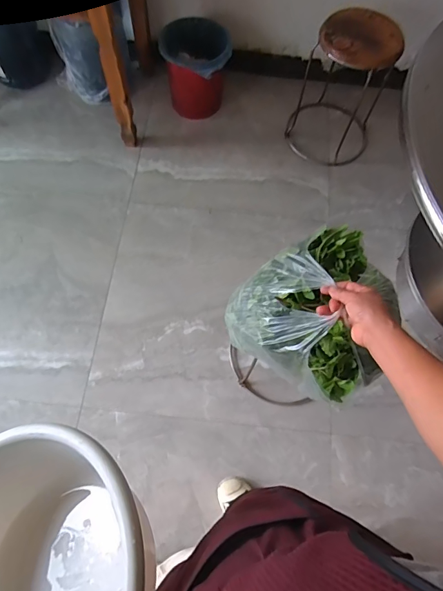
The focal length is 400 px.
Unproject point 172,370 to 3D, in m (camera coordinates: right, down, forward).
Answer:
(-0.166, 0.255, 1.340)

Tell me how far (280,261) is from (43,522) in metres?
0.577

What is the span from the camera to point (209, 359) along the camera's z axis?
1.359 meters

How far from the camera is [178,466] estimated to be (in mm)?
1246

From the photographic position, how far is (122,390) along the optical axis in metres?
1.307

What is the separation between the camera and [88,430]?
4.062 feet

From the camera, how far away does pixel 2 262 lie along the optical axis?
147.3 centimetres

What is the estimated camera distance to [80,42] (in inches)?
60.25

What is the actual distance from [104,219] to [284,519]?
134.1cm

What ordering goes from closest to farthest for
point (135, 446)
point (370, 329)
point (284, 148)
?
point (370, 329) → point (135, 446) → point (284, 148)

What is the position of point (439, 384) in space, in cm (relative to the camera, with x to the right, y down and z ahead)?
(22.4, 9.2, 40.7)

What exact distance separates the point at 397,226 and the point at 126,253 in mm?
1053

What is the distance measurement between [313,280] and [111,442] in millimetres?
926

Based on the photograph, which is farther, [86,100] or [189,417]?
[86,100]

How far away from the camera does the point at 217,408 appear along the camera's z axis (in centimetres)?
129.9

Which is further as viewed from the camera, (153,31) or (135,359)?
(153,31)

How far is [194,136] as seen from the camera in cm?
178.4

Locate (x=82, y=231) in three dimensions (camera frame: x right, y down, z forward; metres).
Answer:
(-0.534, -0.247, 1.524)

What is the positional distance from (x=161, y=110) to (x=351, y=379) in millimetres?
1556

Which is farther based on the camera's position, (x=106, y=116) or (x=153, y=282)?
(x=106, y=116)

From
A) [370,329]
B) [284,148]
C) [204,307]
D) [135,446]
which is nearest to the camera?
[370,329]

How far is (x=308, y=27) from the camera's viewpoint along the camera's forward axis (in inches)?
72.19

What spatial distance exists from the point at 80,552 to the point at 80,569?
21mm
